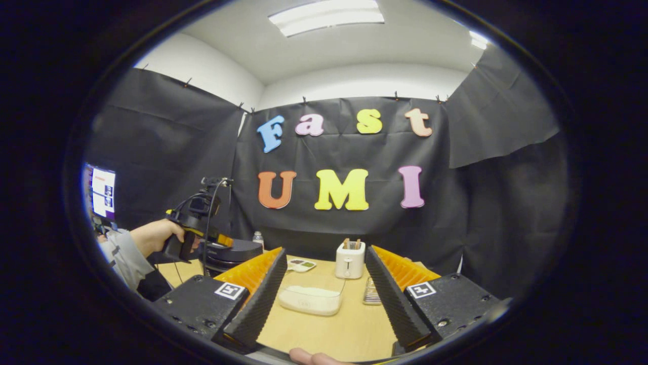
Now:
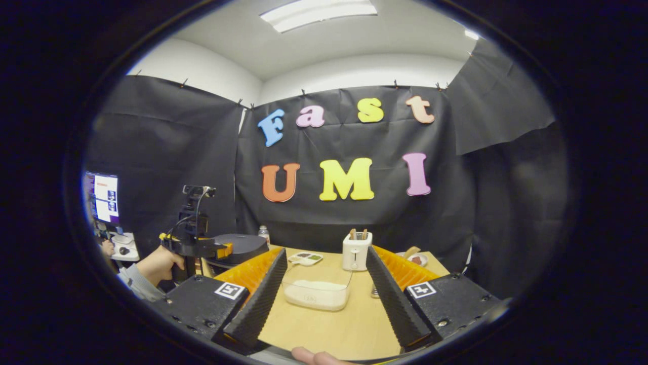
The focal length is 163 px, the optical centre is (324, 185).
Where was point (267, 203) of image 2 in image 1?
[262, 208]
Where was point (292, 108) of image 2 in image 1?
[292, 115]
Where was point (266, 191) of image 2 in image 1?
[261, 197]
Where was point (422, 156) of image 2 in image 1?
[418, 169]
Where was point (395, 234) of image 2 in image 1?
[387, 245]
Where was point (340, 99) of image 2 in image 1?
[340, 108]
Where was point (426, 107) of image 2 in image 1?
[425, 120]
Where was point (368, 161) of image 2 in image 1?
[364, 172]
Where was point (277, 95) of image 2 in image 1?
[278, 100]
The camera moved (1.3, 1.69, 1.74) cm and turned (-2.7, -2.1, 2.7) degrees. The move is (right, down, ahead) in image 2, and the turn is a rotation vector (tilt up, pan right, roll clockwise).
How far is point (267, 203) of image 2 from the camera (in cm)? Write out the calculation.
Match in image 1: (262, 208)
Lens distortion: small
Corrected for the turn = (262, 208) rotated by (2.7, 2.1, -2.7) degrees = (270, 203)
Disparity in x = 270 - 267 = 3 px, too small to triangulate
Depth by eye ~ 114.2 cm
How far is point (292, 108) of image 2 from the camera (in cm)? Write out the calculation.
Match in image 1: (292, 115)
Lens distortion: too large to triangulate
Depth by eye ~ 126.1 cm
